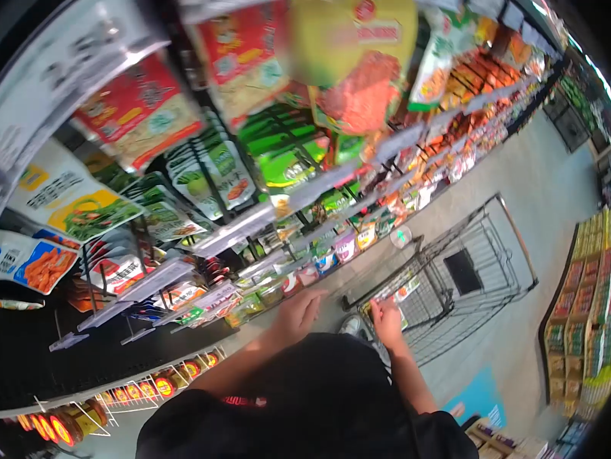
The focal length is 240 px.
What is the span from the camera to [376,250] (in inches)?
61.16

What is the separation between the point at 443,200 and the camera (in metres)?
1.60

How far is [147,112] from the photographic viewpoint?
0.14 meters

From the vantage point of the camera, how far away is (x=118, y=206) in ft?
0.57

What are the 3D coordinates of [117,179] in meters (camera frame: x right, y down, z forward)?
(-0.213, -0.060, 0.201)

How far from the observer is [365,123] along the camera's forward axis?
0.861ft

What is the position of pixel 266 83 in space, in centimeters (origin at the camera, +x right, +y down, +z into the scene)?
(-3.3, -13.5, 18.4)

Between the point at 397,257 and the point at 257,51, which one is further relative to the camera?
the point at 397,257

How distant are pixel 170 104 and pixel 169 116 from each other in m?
0.01

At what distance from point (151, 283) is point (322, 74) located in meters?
0.30

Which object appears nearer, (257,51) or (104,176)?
(257,51)

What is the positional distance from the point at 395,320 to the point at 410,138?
42.9 centimetres

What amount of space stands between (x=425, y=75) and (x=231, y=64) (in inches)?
8.43

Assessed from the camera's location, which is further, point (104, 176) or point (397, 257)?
point (397, 257)

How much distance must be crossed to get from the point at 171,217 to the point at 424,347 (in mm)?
1033

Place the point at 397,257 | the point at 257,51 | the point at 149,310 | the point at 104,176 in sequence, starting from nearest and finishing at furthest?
the point at 257,51
the point at 104,176
the point at 149,310
the point at 397,257

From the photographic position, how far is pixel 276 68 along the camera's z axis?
180 millimetres

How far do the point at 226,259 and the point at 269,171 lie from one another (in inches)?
24.44

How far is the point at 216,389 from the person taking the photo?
349 millimetres

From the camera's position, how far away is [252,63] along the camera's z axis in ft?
0.52

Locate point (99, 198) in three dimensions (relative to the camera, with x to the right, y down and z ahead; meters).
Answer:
(-0.186, -0.030, 0.151)

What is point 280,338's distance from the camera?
1.303 ft

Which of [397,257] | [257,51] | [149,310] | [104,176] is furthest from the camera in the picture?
[397,257]
